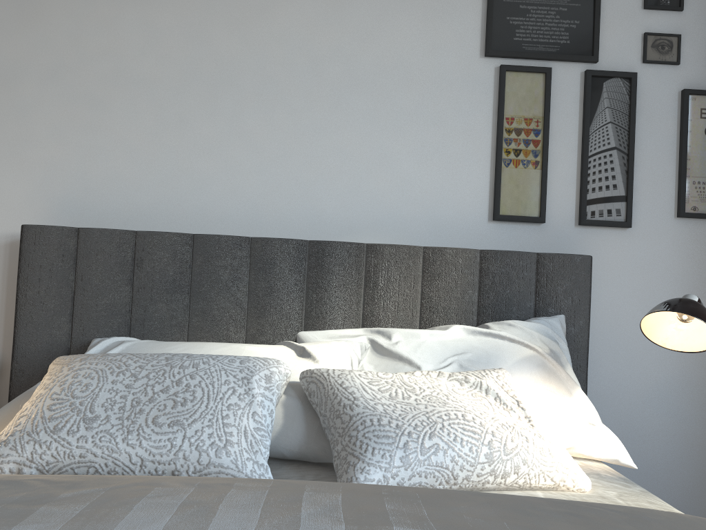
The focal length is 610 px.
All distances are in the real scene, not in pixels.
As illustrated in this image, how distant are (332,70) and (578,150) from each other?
2.75ft

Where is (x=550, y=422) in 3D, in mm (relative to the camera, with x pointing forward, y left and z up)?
(1444, -466, -346)

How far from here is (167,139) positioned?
1957 millimetres

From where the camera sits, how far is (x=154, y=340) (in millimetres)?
1687

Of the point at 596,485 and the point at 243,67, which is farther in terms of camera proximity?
the point at 243,67

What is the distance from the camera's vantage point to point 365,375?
4.19 ft

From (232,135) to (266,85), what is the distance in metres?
0.20

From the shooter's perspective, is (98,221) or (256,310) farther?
(98,221)

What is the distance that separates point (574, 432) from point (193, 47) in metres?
1.61

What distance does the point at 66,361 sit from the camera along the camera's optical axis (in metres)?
1.24

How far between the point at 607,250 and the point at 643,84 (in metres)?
0.56

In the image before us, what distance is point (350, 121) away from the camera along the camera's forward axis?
1969 millimetres

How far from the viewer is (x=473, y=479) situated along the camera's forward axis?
44.0 inches

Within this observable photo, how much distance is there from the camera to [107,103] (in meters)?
1.96

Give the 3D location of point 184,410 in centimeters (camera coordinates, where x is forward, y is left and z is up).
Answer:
(110, 30, -24)

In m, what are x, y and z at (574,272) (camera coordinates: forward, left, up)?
(1.80, -0.65, 0.01)

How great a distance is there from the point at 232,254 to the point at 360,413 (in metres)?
0.80

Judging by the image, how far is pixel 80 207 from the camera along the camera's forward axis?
6.38ft

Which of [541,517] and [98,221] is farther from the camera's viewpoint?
[98,221]

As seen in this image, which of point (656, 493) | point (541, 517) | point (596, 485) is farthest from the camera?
point (656, 493)

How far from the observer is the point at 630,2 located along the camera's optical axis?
2.00 meters

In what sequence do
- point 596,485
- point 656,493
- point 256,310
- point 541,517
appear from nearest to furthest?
1. point 541,517
2. point 596,485
3. point 256,310
4. point 656,493

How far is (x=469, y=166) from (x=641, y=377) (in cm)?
87
